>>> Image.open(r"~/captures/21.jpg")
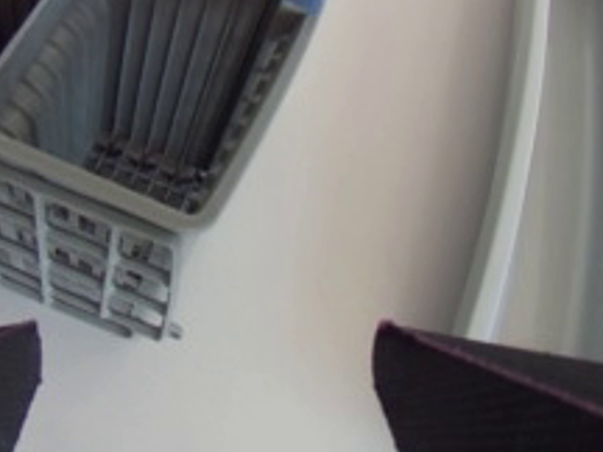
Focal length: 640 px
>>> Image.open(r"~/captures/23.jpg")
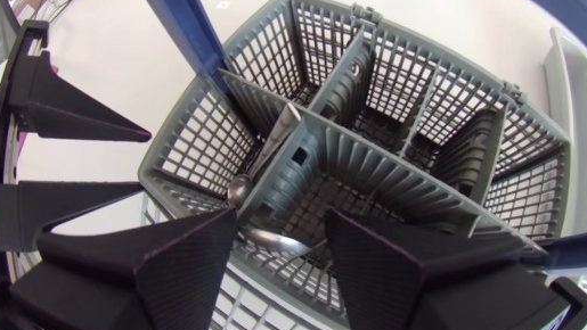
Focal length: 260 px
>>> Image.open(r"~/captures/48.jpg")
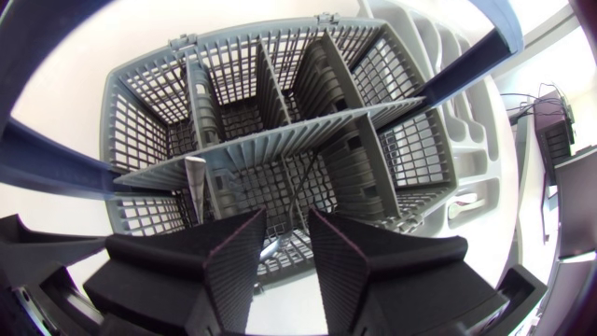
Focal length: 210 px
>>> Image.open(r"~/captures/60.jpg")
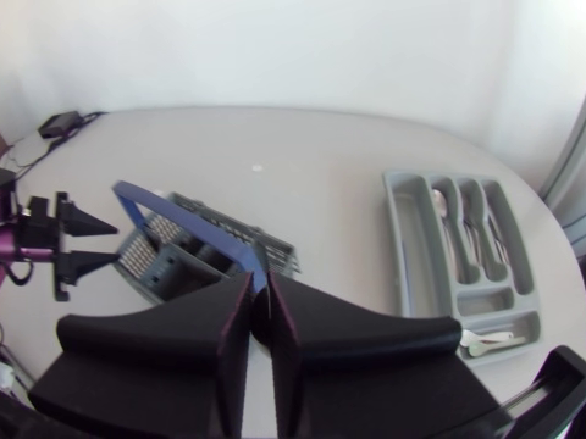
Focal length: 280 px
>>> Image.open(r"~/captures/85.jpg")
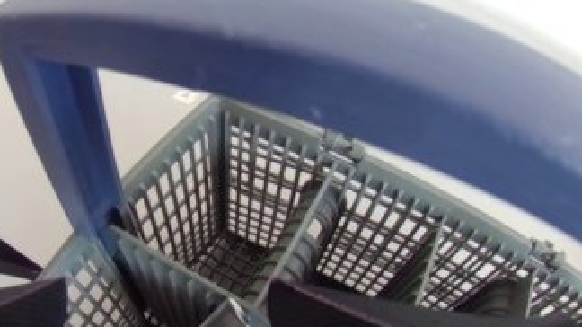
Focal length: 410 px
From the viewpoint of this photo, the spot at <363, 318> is 69 millimetres away.
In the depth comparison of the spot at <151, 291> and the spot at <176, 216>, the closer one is the spot at <151, 291>.
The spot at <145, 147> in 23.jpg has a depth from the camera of 264 millimetres.
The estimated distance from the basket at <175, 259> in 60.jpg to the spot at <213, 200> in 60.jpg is 196 millimetres.
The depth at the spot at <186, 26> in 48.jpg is 238 millimetres.
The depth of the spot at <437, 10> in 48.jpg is 374 millimetres.
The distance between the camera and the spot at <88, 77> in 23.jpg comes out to 324 millimetres.
